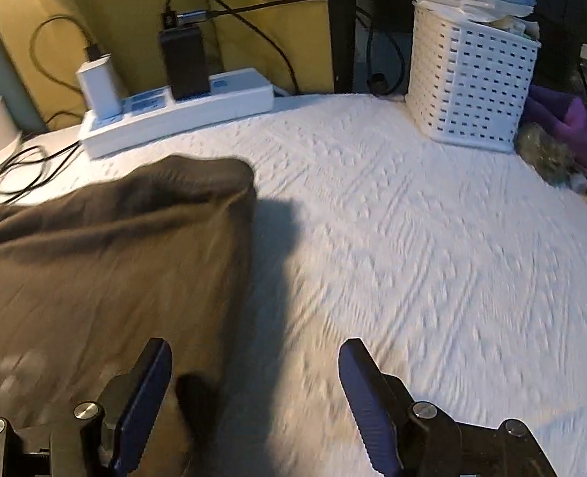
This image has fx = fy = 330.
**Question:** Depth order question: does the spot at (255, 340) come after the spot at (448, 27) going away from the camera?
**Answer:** no

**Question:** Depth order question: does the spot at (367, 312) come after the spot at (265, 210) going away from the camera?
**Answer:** no

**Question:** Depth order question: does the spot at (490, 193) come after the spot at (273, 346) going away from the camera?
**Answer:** yes

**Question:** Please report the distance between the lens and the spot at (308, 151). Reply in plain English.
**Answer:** Relative to the camera, the spot at (308, 151) sits at a depth of 250 millimetres.

